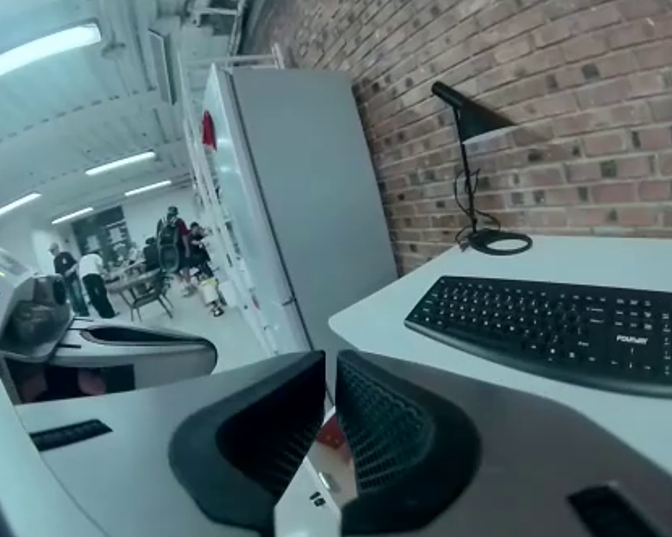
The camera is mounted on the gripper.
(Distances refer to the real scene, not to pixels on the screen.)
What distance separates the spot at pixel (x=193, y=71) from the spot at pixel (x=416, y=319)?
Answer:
1494 millimeters
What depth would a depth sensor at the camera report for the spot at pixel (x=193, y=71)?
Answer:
913 millimeters
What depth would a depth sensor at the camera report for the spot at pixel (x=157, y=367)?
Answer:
128 millimeters
